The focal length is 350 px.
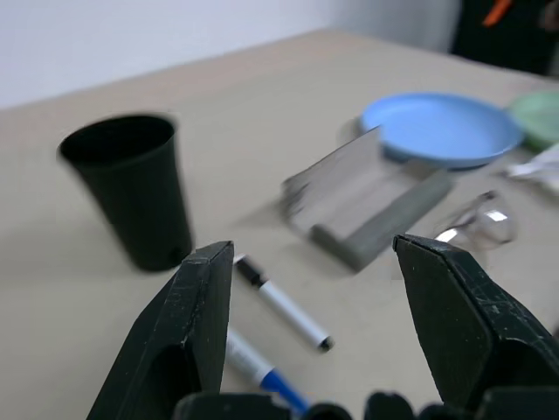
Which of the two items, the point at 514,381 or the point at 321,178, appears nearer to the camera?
the point at 514,381

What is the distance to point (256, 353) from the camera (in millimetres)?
223

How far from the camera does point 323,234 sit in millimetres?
296

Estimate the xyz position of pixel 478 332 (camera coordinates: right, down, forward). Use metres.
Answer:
(0.038, 0.023, 0.065)

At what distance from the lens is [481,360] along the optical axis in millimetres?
64

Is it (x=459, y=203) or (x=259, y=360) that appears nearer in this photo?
(x=259, y=360)

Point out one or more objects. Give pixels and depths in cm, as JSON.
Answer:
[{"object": "markers", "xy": [285, 306], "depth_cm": 25.2}]

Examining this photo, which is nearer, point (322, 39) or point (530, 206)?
point (530, 206)

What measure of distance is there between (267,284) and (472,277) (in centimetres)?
20.3

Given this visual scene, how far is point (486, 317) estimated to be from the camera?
64 millimetres

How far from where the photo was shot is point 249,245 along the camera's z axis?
0.299 m

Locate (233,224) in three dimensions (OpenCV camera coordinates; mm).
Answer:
(-43, 12, 319)

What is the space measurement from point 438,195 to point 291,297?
182mm

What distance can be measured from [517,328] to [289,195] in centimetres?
25.2

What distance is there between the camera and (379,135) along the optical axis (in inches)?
14.64

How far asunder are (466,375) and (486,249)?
0.263 meters

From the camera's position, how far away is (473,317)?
67 mm

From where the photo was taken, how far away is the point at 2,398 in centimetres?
20.9
